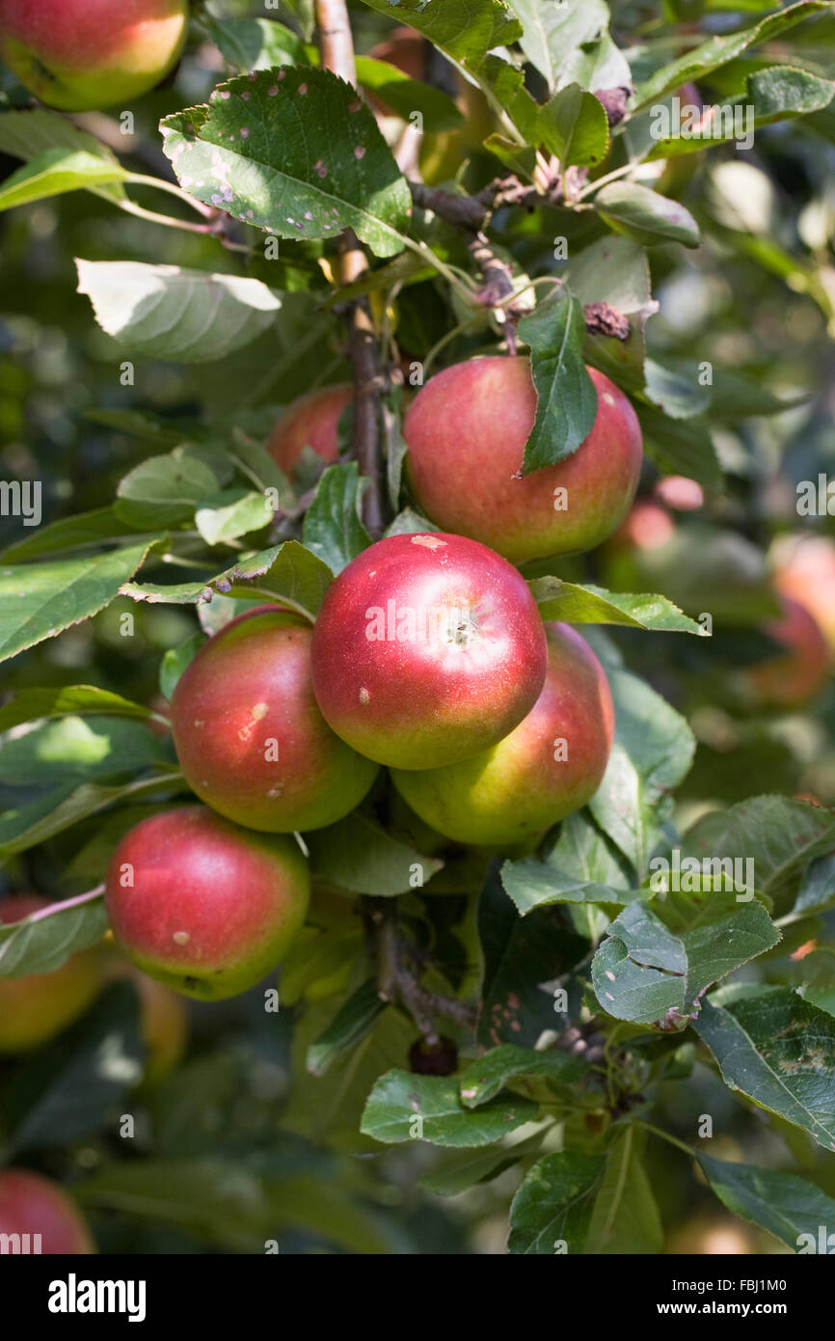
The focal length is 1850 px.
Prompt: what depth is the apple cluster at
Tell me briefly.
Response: Close to 0.523 meters.

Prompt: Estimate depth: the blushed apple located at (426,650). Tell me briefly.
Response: I'd say 0.525 meters.

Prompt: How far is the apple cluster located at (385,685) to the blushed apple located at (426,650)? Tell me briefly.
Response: Somewhere around 0.015 meters.

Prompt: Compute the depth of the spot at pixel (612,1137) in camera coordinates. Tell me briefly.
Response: About 0.601 meters from the camera.

